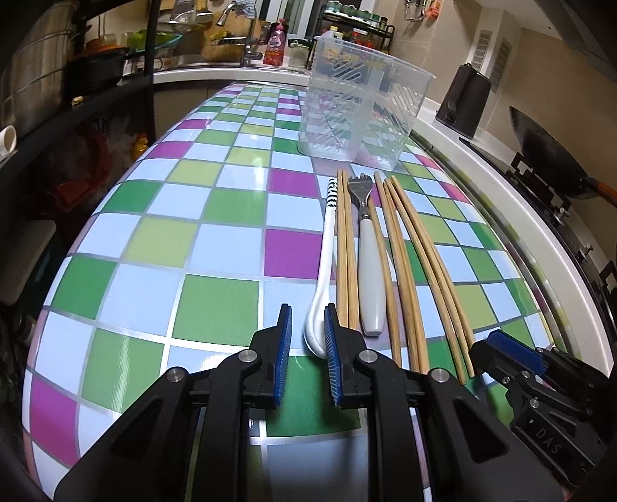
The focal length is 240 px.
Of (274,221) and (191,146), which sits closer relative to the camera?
(274,221)

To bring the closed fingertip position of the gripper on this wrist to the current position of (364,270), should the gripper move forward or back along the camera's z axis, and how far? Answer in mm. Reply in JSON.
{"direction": "forward", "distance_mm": 26}

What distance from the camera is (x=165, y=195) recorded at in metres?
0.175

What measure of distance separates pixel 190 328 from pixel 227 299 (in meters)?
0.028

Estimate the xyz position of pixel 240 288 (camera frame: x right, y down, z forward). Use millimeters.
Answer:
(-41, 22, 137)

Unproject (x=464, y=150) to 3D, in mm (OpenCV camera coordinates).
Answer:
(307, -199, 363)

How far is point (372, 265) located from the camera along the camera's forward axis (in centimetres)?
15.9

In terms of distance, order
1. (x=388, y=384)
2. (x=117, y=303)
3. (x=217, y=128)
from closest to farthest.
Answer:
(x=388, y=384)
(x=117, y=303)
(x=217, y=128)

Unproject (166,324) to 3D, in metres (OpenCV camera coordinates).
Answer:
(-0.078, 0.040, 0.108)

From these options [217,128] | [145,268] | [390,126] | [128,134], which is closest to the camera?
[145,268]

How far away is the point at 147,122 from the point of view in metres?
0.625

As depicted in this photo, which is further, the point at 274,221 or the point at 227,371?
the point at 274,221

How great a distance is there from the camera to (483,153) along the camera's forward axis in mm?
432

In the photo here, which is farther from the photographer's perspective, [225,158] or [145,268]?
[225,158]

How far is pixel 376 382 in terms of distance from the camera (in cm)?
6.4

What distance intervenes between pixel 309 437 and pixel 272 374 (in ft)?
0.164

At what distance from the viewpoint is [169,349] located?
0.100 meters

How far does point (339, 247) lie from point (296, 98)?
1.677 feet

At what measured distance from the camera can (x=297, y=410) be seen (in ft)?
0.314

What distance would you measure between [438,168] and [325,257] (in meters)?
0.341

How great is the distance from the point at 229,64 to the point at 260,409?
1.360m

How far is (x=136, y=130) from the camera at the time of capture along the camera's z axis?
25.00 inches

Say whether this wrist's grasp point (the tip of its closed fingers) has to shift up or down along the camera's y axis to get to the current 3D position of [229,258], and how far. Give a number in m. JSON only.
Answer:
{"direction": "up", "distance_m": 0.030}

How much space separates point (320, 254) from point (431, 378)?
12.0 cm

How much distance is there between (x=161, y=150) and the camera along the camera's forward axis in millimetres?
225

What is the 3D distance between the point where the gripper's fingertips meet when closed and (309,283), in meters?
0.025

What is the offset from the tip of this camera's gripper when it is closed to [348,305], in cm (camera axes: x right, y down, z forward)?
(2.4, -0.2, 1.2)
